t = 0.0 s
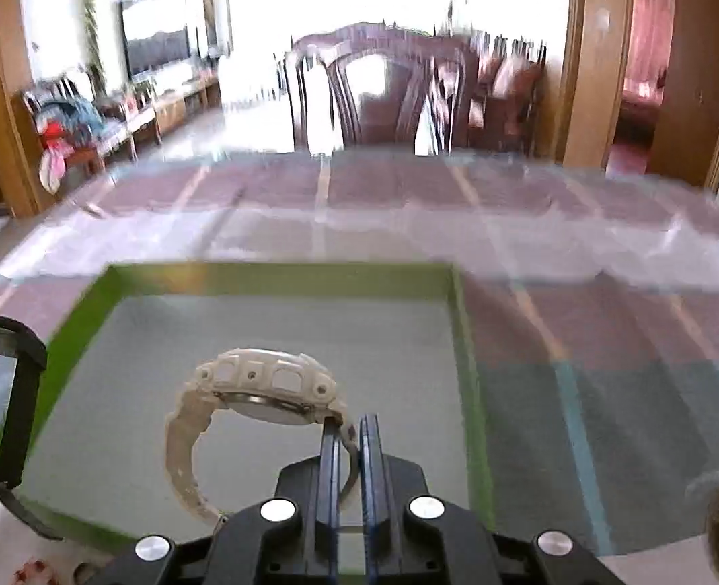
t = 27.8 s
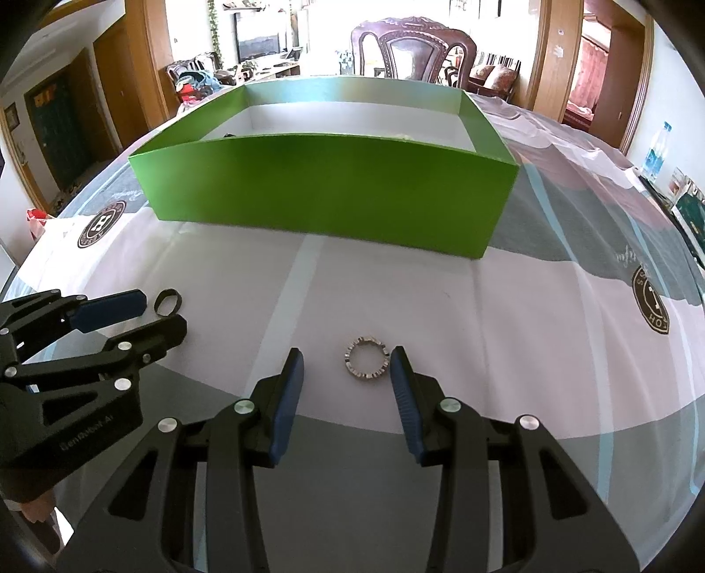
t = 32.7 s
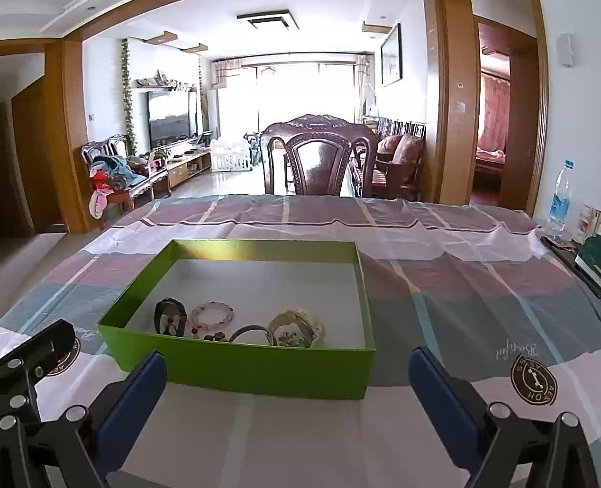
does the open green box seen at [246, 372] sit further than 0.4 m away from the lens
No.
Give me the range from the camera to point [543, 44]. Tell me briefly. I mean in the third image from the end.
Maybe 2.01 m.
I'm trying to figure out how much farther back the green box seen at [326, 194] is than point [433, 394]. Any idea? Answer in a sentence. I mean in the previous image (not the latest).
I'd say 0.07 m.
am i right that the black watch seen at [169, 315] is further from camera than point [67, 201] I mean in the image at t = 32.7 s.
No.
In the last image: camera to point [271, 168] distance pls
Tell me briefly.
Depth: 1.12 m.
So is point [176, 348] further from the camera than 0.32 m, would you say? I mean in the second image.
No.
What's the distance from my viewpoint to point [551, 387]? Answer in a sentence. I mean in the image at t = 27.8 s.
It's about 0.11 m away.
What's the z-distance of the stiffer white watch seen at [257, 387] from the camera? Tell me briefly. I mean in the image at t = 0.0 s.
0.10 m.
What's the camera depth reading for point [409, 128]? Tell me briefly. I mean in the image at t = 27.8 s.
Maybe 0.28 m.
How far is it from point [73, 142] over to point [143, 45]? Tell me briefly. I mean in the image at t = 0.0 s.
About 1.91 m apart.
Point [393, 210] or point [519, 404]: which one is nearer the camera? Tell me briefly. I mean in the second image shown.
Going with point [519, 404].
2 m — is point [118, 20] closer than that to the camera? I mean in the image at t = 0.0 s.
No.
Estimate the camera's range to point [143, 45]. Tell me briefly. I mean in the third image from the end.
Depth: 3.36 m.
